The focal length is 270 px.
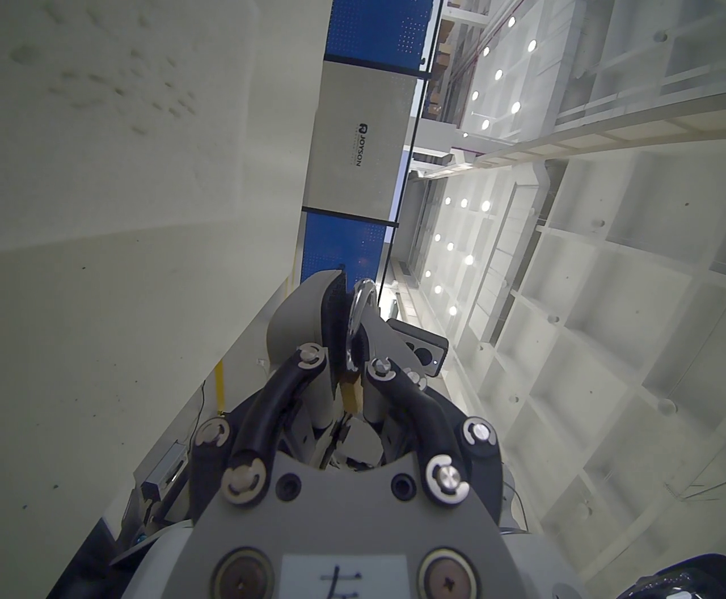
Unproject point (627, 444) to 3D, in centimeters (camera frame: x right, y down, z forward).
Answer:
(384.0, 203.1, 346.6)

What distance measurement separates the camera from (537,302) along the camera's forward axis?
203.50 inches

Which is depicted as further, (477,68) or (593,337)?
(477,68)

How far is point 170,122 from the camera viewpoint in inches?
6.72

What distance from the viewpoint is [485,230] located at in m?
6.605

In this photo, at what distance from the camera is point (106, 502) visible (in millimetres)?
190

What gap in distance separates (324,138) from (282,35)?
2.519 meters

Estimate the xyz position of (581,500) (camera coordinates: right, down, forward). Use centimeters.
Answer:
(349.7, 308.3, 381.6)

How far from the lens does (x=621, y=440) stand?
3.536m

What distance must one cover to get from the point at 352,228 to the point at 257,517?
9.570 ft

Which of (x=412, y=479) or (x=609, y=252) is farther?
(x=609, y=252)

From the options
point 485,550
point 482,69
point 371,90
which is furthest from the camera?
point 482,69

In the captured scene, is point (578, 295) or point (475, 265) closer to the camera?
point (578, 295)

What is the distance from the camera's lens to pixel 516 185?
224.10 inches

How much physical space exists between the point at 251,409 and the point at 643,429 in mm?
5352

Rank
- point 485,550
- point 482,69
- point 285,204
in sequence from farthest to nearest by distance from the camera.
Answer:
1. point 482,69
2. point 285,204
3. point 485,550

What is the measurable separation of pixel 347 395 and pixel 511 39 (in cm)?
816.0

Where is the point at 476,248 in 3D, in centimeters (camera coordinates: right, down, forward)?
(313.7, -128.5, 681.3)

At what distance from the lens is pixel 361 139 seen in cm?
248.9

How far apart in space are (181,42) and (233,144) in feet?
0.322

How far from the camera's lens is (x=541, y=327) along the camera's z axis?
5.068m

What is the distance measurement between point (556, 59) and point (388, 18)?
4256 millimetres

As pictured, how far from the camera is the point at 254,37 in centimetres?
23.9
